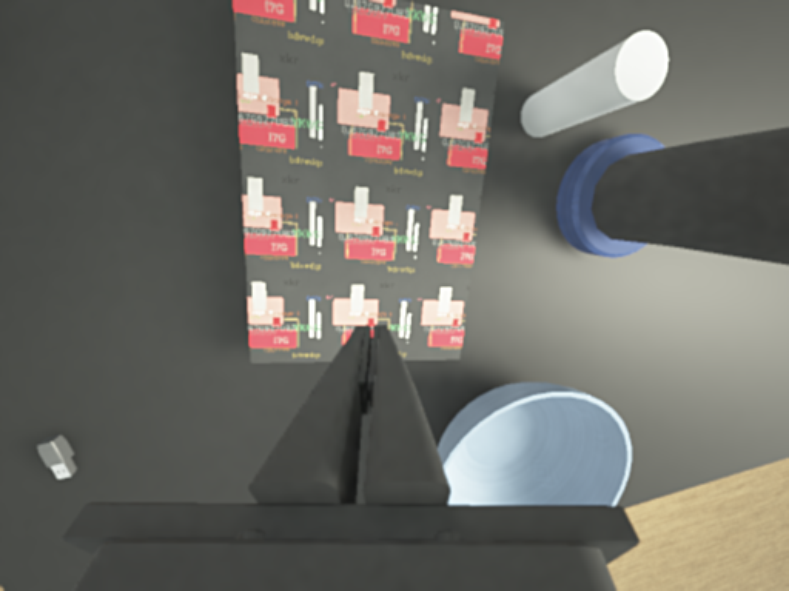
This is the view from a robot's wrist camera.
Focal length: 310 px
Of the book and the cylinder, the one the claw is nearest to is the book.
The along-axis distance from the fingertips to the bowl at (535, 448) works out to 0.07 m.
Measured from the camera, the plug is 0.22 m away.
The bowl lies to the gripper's right.
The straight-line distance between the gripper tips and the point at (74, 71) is 0.23 m.
